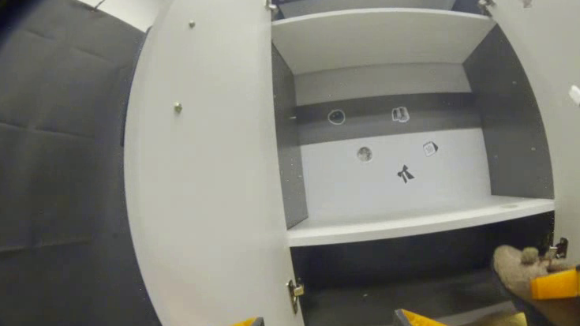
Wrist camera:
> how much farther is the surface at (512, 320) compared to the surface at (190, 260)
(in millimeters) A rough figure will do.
122 mm
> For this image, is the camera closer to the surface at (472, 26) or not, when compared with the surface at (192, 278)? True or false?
false
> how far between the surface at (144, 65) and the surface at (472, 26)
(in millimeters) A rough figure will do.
666 mm
